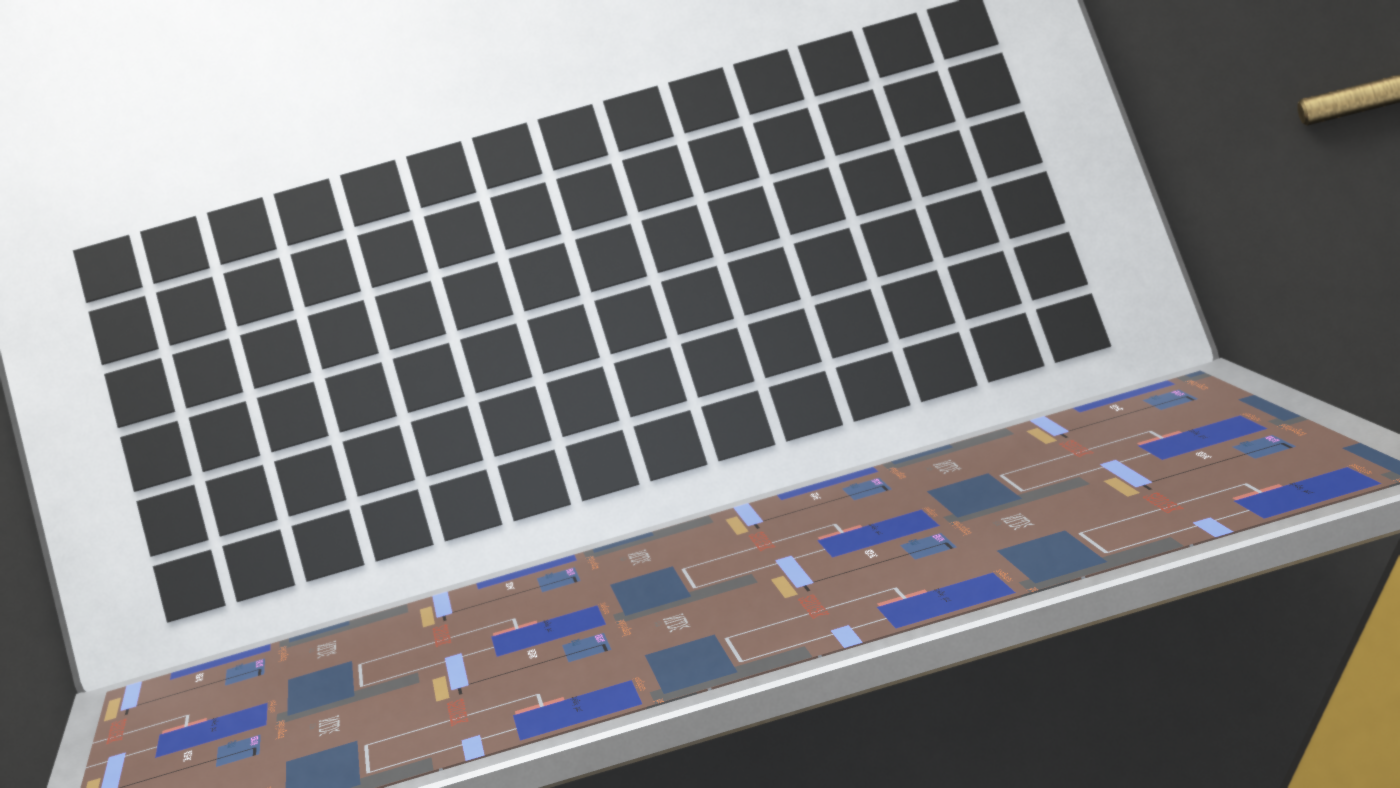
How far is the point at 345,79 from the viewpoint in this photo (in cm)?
89.8

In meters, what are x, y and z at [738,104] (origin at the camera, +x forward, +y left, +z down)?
(0.893, -0.011, -0.081)

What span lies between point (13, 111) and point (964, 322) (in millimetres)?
272

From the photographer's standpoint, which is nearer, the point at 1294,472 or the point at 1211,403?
the point at 1294,472

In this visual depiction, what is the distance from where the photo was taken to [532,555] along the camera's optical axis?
0.849 metres

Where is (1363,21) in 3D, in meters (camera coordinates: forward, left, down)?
(0.911, -0.189, -0.106)

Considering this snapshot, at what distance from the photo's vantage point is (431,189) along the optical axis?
2.903ft

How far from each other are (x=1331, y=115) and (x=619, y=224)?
0.662 feet

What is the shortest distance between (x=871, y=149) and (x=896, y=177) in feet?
0.037

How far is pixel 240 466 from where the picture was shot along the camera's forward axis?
33.83 inches

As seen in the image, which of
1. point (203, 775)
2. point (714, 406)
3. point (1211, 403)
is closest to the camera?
point (203, 775)

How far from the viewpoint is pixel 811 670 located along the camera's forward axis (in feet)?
2.170

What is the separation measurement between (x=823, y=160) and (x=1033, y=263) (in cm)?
6.5

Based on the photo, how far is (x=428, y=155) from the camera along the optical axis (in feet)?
2.915

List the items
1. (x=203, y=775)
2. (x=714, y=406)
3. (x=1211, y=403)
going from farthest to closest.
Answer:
(x=714, y=406)
(x=1211, y=403)
(x=203, y=775)

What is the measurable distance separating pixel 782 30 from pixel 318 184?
0.137m

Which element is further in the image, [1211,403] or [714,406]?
[714,406]

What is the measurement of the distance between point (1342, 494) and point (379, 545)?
278 millimetres

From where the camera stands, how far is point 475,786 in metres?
0.655

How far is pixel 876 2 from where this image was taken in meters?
0.903

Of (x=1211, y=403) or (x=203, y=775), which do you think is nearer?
(x=203, y=775)

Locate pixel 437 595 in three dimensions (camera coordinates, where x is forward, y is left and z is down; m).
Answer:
(0.836, 0.069, 0.053)

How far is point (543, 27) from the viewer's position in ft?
2.961
